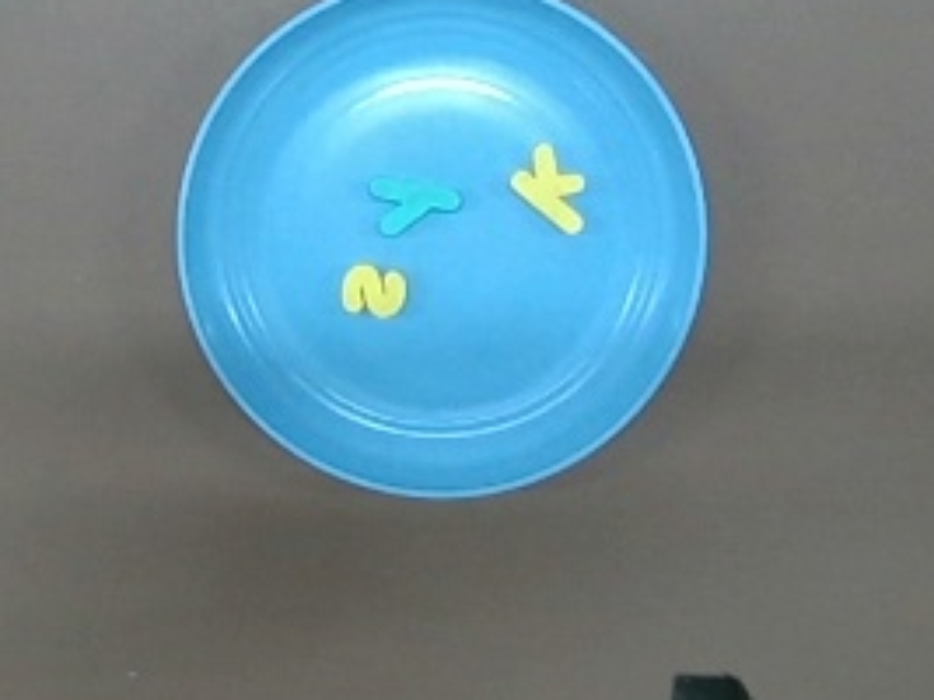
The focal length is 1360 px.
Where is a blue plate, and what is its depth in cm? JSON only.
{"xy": [439, 197], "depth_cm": 52.2}
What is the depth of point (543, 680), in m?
0.55
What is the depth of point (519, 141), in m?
0.52
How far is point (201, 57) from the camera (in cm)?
52.8
